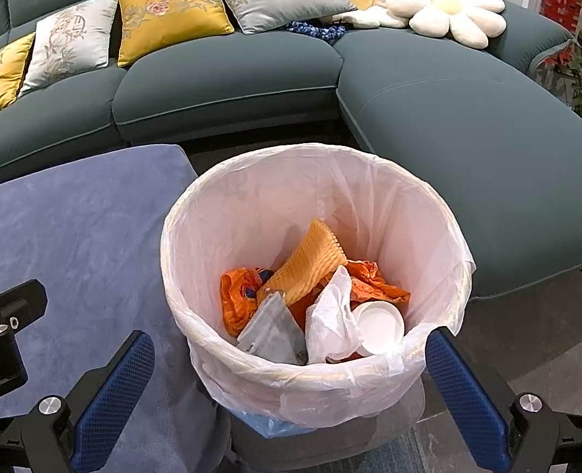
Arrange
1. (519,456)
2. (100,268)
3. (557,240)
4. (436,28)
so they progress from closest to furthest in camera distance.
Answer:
(519,456) < (100,268) < (557,240) < (436,28)

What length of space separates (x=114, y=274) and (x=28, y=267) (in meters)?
0.156

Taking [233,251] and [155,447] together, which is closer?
[155,447]

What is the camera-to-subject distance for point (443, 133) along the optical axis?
1.939ft

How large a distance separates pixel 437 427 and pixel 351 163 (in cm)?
60.2

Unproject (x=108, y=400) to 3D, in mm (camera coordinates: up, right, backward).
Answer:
(-46, -51, -76)

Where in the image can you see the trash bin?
(316, 364)

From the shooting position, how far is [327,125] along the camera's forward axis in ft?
3.954

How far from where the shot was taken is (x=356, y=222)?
0.378 m

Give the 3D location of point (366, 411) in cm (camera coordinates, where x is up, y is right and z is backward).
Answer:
(-12.5, 5.4, -21.3)

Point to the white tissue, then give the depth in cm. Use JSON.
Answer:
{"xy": [330, 310], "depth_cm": 27.9}

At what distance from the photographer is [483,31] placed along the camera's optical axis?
0.961 m

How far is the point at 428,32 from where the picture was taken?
100.2cm

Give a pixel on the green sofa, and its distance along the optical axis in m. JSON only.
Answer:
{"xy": [479, 136], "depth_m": 0.582}

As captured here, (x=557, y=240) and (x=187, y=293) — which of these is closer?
(x=187, y=293)

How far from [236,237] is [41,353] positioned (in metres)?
0.261

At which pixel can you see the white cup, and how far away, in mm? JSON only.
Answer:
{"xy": [378, 319], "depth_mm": 293}

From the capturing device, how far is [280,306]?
0.340m

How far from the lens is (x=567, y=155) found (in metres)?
0.549

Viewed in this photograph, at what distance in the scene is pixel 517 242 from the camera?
0.445 m

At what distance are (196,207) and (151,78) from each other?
2.606ft
